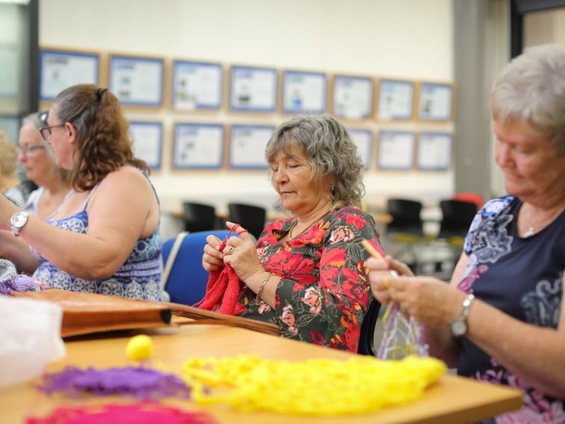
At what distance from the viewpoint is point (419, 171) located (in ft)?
29.9

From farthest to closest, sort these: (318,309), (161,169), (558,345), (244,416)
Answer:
(161,169) → (318,309) → (558,345) → (244,416)

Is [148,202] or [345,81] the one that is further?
[345,81]

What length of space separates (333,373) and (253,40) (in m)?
6.60

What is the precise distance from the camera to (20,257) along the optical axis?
295 cm

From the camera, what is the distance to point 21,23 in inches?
225

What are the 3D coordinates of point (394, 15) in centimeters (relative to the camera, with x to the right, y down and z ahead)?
(126, -221, 866)

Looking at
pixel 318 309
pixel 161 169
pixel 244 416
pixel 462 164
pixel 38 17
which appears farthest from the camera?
pixel 462 164

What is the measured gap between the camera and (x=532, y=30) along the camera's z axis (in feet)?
29.9

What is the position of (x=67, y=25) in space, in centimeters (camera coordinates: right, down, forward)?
(-184, -160, 657)

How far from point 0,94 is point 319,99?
352cm

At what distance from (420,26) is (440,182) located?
6.11ft

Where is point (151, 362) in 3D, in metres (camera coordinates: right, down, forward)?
(-0.25, 0.29, 1.48)

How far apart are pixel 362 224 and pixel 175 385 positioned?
1.09 meters

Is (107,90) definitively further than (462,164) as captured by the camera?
No

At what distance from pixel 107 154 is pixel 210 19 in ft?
15.3

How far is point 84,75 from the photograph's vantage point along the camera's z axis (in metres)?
6.65

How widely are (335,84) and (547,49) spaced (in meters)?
6.73

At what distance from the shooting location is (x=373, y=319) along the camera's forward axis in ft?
7.43

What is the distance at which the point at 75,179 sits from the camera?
295 centimetres

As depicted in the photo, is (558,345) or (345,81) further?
(345,81)

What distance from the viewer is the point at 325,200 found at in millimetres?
2471

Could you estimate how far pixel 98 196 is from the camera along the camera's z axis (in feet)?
9.31
